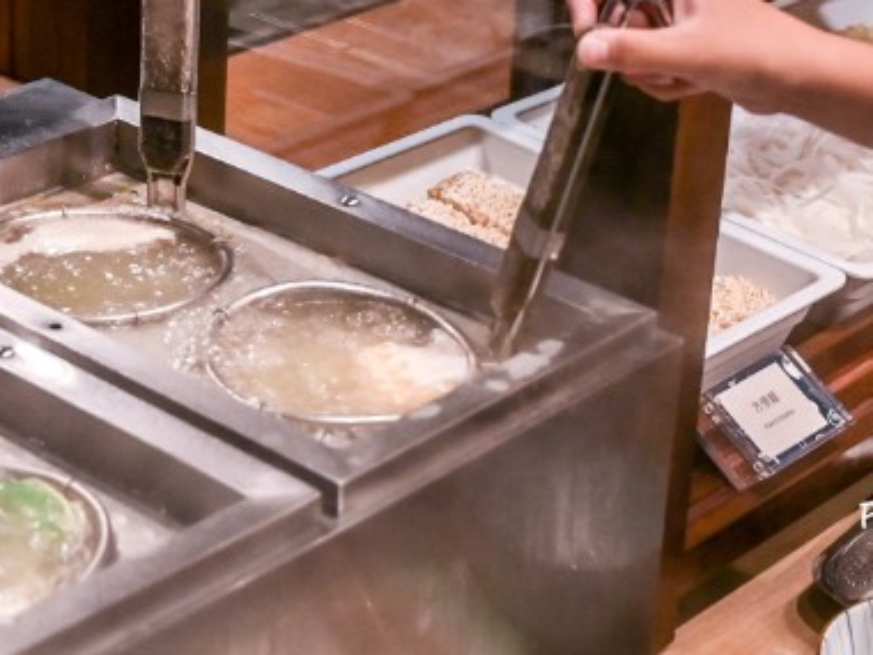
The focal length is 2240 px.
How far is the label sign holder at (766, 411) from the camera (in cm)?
191.7
